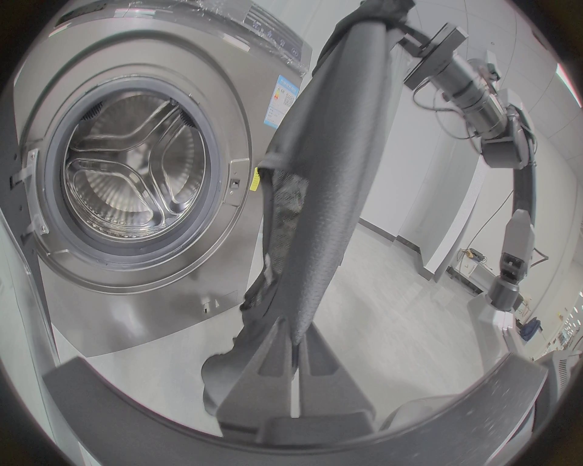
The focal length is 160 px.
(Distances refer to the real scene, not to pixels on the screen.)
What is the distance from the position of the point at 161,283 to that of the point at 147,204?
31.0 cm

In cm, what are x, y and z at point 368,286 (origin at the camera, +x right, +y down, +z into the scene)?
(50.7, 35.5, 93.6)

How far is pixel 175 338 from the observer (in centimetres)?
36.4

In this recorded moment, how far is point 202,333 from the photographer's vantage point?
16.38 inches

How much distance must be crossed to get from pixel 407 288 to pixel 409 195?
1459 millimetres

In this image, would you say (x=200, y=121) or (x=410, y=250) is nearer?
(x=200, y=121)

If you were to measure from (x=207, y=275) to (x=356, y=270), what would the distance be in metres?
1.006

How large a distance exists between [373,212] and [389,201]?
0.984 ft

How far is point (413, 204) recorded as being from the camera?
187.3cm

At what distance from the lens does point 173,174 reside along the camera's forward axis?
436mm

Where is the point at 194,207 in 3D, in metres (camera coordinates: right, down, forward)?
(-0.214, -0.057, 0.316)

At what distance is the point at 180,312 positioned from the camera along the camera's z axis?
34.9cm

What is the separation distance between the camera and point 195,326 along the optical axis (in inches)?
16.77

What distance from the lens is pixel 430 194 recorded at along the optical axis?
5.829 feet

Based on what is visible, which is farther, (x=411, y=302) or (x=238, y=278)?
(x=411, y=302)

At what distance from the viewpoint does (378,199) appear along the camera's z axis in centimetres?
212.8

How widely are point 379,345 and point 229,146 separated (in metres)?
0.891

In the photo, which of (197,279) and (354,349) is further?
(354,349)

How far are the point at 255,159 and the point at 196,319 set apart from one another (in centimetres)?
49.5

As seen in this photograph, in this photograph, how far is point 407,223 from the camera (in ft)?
6.827

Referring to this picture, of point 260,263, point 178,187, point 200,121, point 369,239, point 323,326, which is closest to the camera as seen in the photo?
point 200,121

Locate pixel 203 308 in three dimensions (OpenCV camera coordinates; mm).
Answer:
(-266, 230, 412)

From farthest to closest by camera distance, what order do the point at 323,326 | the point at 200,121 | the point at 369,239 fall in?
1. the point at 369,239
2. the point at 323,326
3. the point at 200,121
